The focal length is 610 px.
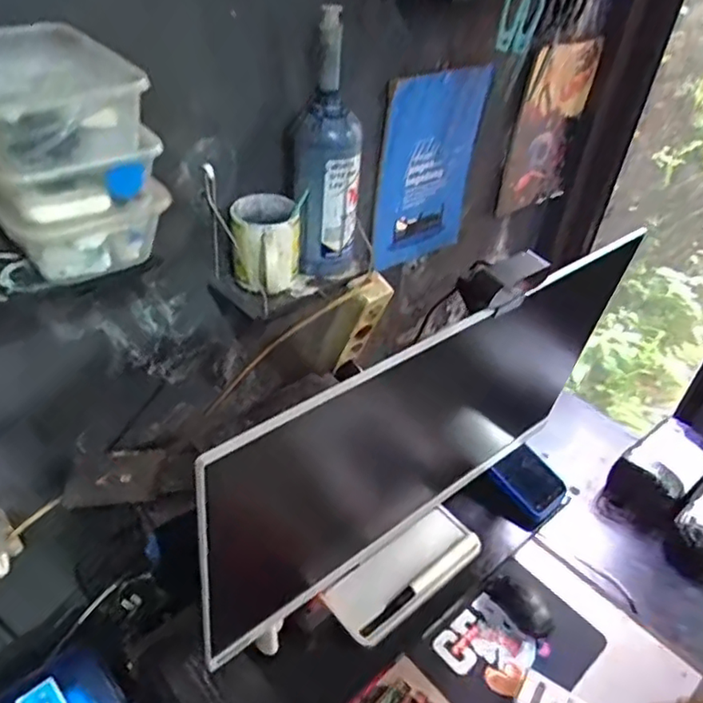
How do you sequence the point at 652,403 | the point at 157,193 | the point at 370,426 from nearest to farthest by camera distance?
the point at 157,193 < the point at 370,426 < the point at 652,403

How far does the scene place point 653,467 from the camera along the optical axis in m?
1.108

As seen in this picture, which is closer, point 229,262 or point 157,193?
point 157,193

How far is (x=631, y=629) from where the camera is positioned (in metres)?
0.870

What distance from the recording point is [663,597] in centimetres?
104.0

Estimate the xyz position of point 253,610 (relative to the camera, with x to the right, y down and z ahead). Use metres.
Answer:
(-0.108, 0.286, 0.671)

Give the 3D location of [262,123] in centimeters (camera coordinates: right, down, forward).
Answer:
(-10.5, -26.8, 71.6)

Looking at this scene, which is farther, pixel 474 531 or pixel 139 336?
pixel 474 531

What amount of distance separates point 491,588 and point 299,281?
1.739 ft

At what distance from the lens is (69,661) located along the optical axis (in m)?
0.560

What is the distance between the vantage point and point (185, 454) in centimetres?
67.8

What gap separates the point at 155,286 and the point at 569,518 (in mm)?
831

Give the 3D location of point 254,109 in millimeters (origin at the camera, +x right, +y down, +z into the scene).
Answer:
(-113, -280, 706)

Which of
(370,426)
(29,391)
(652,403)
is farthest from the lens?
(652,403)

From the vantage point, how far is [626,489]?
44.00 inches

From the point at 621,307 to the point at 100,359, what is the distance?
2113 millimetres

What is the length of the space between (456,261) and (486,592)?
579 mm

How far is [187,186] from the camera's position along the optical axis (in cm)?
69.0

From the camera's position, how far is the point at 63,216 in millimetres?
443

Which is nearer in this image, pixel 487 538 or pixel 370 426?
pixel 487 538

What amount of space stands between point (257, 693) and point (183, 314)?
43.5cm

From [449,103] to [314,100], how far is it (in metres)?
0.267

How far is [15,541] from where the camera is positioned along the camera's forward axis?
724 mm
